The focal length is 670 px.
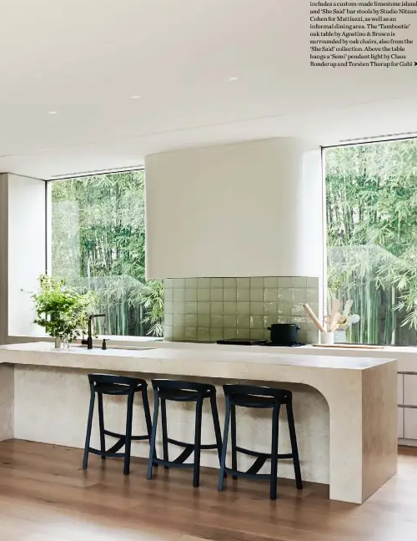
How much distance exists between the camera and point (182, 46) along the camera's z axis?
12.7ft

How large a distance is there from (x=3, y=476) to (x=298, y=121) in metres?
3.56

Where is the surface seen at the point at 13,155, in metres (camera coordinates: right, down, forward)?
(-2.03, -1.19, 6.99)

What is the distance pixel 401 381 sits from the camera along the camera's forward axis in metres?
5.53

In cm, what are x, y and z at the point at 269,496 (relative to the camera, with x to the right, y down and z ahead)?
(37, 136, 401)

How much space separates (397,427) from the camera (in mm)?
4950

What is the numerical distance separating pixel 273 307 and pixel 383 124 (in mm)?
2077

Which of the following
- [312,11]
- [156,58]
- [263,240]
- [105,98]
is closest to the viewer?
[312,11]

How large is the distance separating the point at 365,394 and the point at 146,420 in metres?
1.66

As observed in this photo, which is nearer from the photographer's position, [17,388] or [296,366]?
[296,366]

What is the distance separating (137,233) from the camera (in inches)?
307

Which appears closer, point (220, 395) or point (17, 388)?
point (220, 395)

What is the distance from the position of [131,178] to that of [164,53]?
3927mm

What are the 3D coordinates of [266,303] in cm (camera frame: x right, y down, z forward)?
(59, 33, 677)

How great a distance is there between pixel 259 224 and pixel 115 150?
1693 millimetres

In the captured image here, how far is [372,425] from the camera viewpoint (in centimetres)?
406

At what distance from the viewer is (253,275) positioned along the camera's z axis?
6205 millimetres

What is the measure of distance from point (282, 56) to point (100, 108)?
1.72 meters

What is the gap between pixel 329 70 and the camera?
14.0ft

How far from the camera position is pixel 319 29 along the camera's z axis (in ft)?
11.9

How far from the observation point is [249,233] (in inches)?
247

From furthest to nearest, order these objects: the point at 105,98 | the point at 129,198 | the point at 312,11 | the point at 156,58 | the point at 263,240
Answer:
1. the point at 129,198
2. the point at 263,240
3. the point at 105,98
4. the point at 156,58
5. the point at 312,11

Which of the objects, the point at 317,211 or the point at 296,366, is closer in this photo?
the point at 296,366
